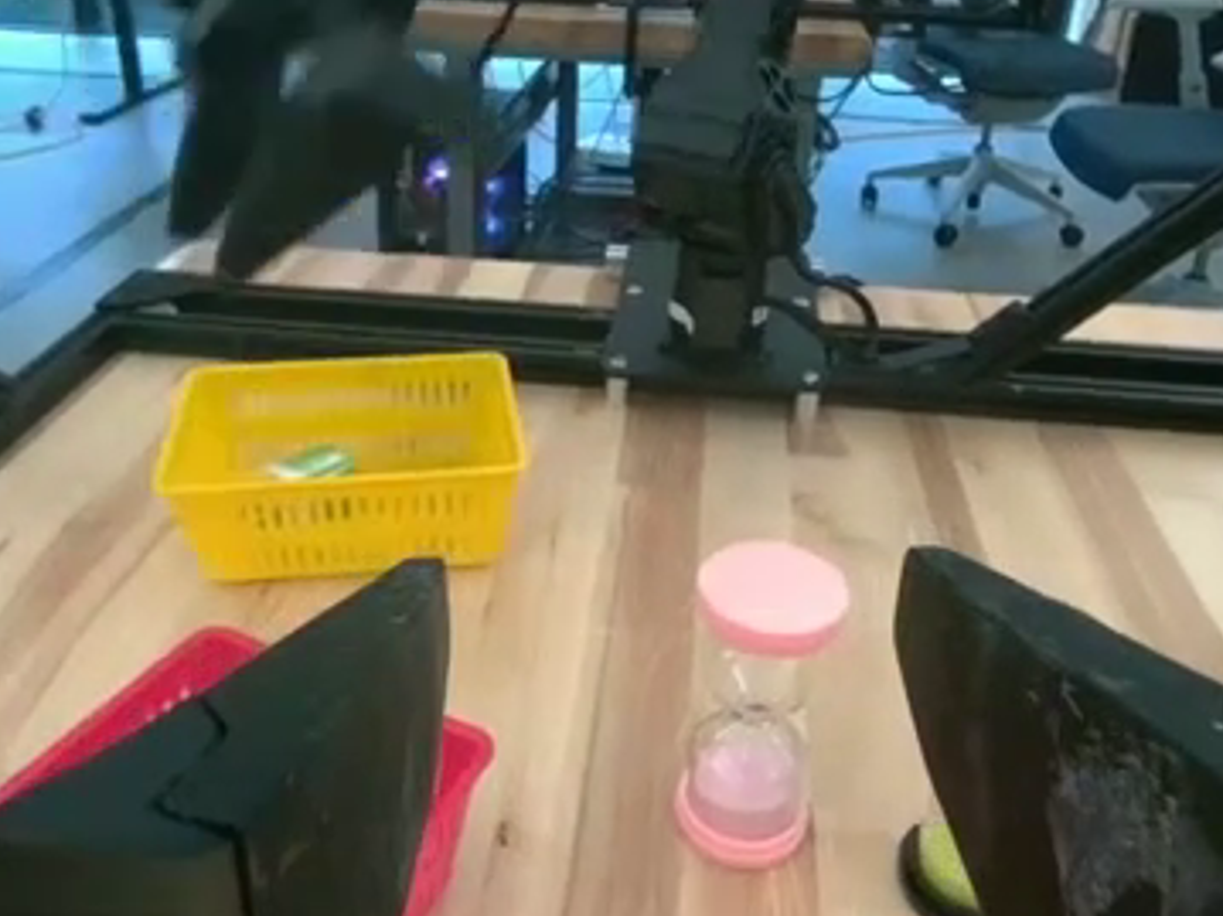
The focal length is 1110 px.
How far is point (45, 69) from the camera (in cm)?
470.4
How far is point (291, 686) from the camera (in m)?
0.07
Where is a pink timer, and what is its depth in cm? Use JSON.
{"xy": [771, 587], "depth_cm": 32.2}
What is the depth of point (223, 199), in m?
0.41
